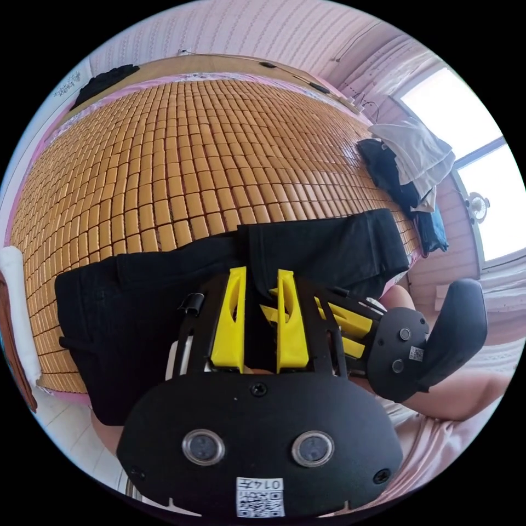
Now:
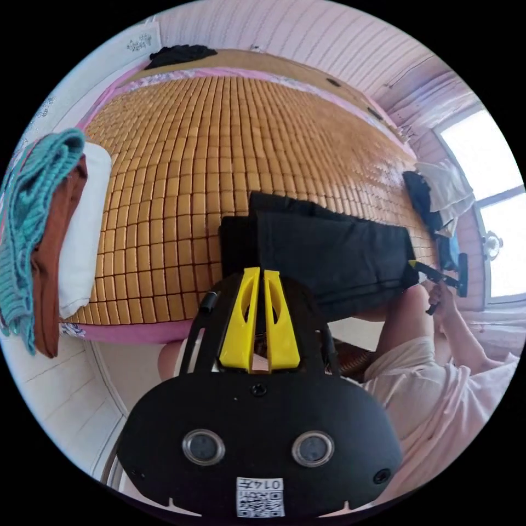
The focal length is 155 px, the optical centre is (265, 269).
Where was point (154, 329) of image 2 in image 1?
out of view
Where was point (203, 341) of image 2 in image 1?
on the gripper
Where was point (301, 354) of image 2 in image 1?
on the gripper
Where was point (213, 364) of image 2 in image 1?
on the gripper
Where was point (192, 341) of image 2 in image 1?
on the gripper
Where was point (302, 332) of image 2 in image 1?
on the gripper
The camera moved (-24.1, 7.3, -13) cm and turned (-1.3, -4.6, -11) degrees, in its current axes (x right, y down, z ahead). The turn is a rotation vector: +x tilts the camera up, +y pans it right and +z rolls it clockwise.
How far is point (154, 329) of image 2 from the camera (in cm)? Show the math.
In image 1: out of view, so can't triangulate
Depth ≈ 21.2 cm
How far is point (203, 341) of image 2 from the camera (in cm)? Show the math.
In image 1: it moves with the camera, so can't triangulate
Depth ≈ 6.7 cm
